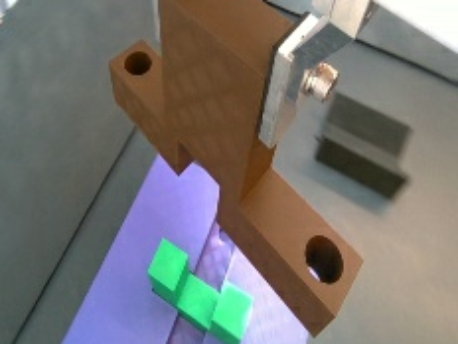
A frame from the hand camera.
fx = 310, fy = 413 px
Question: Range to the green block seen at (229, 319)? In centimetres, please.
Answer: 28.4

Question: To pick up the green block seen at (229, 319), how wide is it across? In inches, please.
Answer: 1.1

